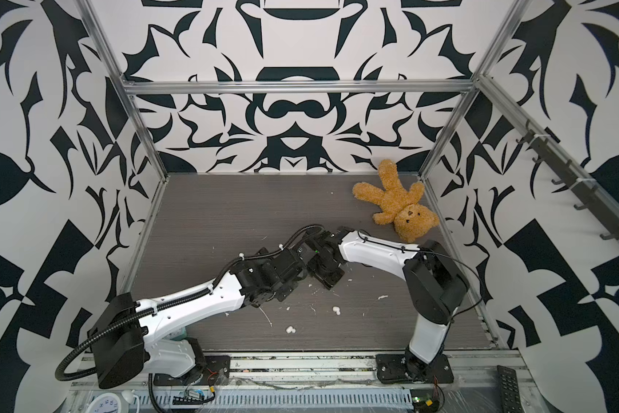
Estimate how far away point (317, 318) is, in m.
0.853
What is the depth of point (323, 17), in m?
0.813
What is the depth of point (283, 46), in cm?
87.3
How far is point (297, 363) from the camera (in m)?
0.777
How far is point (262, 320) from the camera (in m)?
0.847
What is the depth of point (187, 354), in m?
0.621
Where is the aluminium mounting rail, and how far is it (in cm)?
(270, 368), 77.2 cm
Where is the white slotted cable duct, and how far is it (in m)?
(365, 397), 0.723 m
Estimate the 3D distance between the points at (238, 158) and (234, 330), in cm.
70.0
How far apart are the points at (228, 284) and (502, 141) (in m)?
0.915
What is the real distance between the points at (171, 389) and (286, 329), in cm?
33.9
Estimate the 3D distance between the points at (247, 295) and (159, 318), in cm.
15.7
